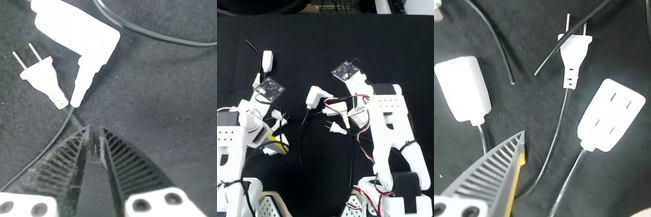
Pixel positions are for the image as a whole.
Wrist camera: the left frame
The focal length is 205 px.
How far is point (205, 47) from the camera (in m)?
0.154
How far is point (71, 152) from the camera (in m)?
0.105
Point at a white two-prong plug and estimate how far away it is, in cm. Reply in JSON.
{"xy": [42, 74], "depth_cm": 15.2}
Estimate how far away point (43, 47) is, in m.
0.148
